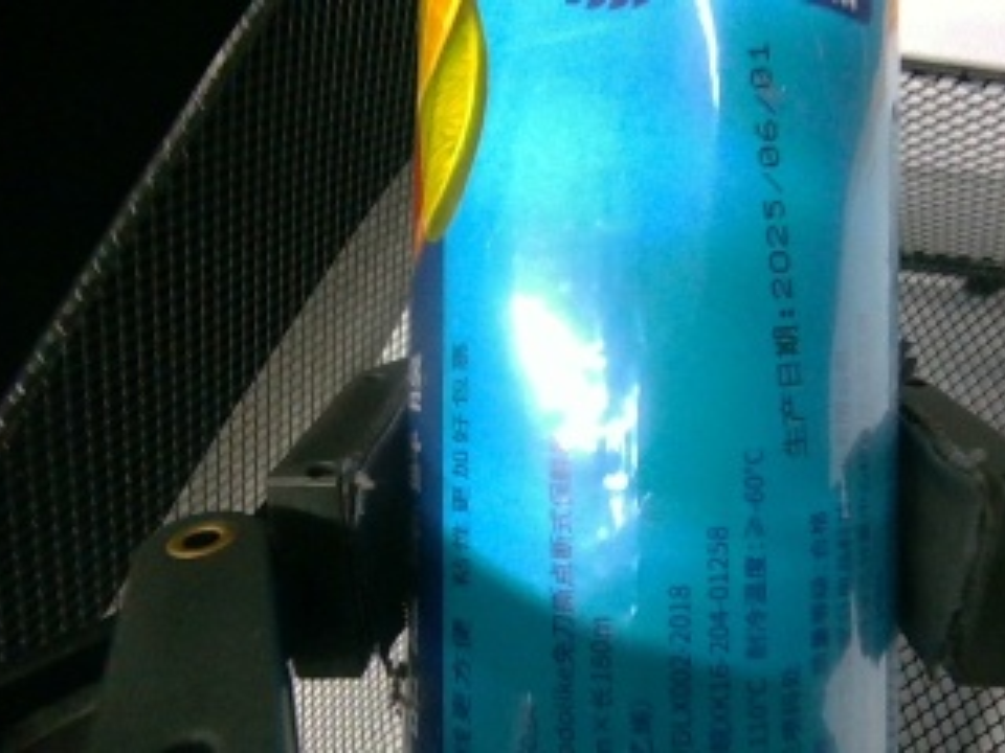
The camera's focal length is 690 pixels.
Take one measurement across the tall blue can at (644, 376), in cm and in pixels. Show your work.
Actual size ~ 5.0 cm
Edge pixels: (425, 376), (896, 376)
Apparent size = 896 - 425 = 471 px
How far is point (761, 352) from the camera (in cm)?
6.3
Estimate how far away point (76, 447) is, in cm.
14.1
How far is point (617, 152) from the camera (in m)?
0.060
